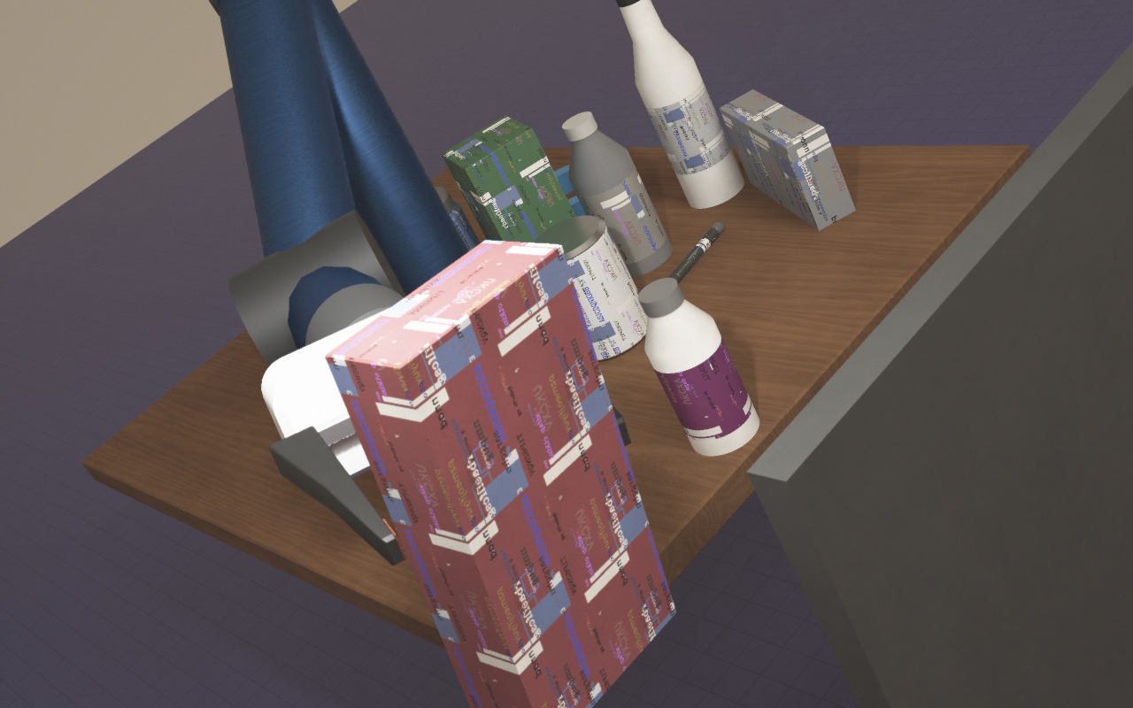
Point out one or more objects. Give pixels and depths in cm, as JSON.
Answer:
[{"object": "pen", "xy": [697, 251], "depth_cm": 125.8}, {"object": "bottle", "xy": [696, 371], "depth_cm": 96.2}]

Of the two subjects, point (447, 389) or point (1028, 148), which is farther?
point (1028, 148)

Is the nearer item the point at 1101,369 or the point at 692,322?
the point at 1101,369

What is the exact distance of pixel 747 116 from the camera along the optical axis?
1259 millimetres

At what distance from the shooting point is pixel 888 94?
2882 mm

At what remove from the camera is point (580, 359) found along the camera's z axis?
50.4 cm

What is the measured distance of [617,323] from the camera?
1.163 meters

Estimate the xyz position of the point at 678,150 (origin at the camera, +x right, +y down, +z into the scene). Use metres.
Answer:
(0.108, -0.196, 1.316)

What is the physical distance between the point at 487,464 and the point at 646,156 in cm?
108.3

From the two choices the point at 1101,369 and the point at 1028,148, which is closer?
the point at 1101,369

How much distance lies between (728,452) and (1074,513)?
0.375 metres

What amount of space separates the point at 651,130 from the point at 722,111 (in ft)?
6.622

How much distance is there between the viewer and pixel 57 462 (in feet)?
10.532

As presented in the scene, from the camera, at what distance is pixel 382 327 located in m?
0.469

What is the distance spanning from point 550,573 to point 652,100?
0.857 meters

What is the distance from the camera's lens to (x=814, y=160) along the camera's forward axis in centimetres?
117.9

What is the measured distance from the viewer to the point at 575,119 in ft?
4.078

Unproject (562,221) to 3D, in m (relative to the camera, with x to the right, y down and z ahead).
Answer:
(-0.003, -0.115, 1.186)
